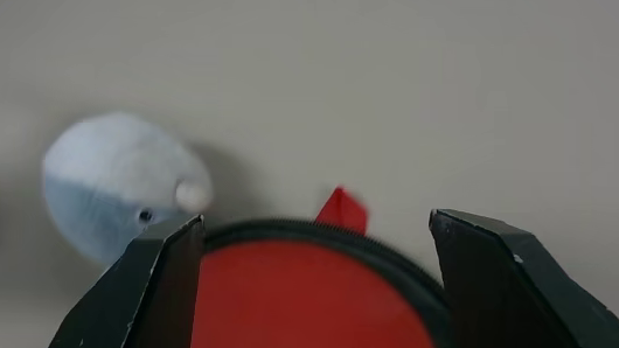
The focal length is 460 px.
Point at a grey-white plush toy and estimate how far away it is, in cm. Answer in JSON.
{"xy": [118, 175], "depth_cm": 20.5}
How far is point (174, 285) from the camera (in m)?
0.078
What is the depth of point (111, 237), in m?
0.204
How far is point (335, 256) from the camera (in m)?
0.205
